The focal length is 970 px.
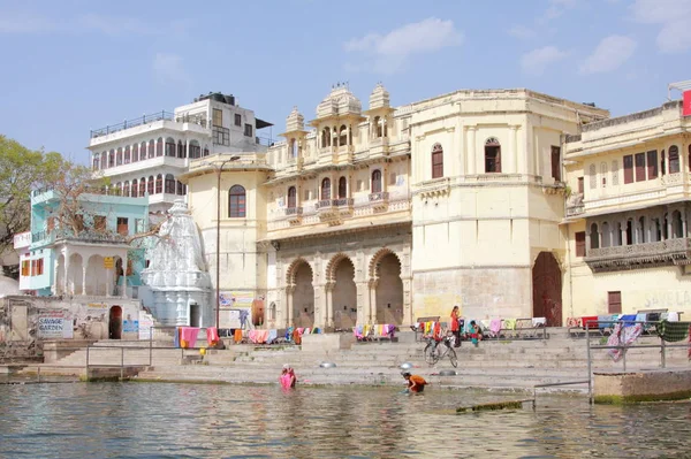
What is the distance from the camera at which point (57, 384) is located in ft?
102

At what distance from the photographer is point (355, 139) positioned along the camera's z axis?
48.9m

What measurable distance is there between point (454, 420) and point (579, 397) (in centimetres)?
474

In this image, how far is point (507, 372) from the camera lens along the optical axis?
81.8 ft

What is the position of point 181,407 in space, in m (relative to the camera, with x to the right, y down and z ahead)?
(-3.71, 4.04, 21.84)

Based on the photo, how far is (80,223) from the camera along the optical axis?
168ft

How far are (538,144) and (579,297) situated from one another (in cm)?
673

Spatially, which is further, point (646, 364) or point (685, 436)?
point (646, 364)

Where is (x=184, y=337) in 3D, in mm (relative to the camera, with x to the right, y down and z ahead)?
(-6539, 4406, 39312)

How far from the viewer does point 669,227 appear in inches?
1422

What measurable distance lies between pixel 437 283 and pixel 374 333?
370cm

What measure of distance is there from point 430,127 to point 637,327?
22.2 meters

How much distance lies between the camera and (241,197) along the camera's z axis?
5297cm

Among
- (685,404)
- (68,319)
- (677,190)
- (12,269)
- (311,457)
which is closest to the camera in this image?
(311,457)

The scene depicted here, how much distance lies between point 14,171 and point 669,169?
39.7m

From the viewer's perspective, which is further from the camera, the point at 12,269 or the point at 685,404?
the point at 12,269

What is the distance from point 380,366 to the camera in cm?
2873

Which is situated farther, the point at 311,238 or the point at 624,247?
the point at 311,238

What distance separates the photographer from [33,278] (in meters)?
52.1

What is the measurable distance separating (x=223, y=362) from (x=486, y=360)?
33.7 ft

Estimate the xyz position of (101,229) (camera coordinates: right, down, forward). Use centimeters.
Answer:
(-1303, 0, 5166)

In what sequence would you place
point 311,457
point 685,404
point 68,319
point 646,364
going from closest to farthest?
point 311,457, point 685,404, point 646,364, point 68,319

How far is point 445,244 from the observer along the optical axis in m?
40.9
